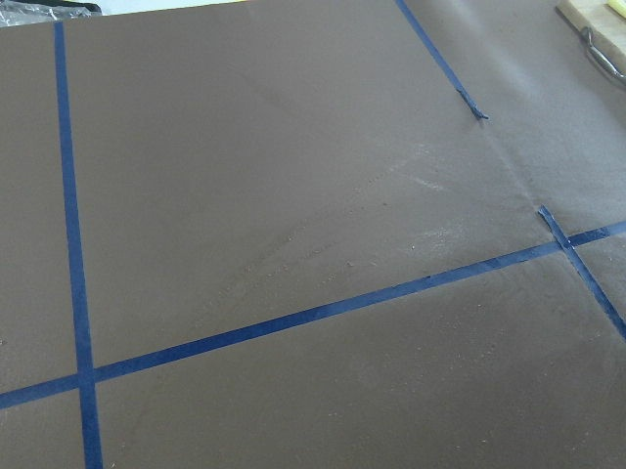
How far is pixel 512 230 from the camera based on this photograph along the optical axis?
409 millimetres

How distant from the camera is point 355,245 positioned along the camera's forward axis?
0.385 m

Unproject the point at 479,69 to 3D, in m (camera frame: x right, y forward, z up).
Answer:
(0.191, 0.522, 0.192)

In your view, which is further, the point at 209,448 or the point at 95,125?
the point at 95,125

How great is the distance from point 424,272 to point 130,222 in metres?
0.247

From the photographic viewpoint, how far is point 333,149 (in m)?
0.438

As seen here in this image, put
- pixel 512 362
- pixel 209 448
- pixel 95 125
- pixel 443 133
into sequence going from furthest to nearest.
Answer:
pixel 443 133 → pixel 95 125 → pixel 512 362 → pixel 209 448

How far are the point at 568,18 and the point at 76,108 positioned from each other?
60.3 cm

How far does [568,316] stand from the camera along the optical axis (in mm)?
370

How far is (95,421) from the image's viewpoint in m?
0.298

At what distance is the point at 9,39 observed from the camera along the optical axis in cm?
47.3

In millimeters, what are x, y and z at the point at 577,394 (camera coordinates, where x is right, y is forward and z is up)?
(197, 337, -117)

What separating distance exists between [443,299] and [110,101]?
0.362 m

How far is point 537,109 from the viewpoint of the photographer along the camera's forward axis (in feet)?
1.626

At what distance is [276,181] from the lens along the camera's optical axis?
1.351ft

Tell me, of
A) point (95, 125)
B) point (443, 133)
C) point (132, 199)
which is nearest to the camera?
point (132, 199)

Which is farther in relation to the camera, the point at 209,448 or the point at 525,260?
the point at 525,260

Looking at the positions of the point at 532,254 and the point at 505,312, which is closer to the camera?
the point at 505,312

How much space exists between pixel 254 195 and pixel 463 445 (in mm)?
253

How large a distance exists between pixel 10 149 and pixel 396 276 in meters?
0.356

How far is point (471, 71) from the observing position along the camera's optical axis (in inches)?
20.41

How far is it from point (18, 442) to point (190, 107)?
311 mm

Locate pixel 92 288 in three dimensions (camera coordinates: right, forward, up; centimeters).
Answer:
(-16.7, 34.4, -3.9)
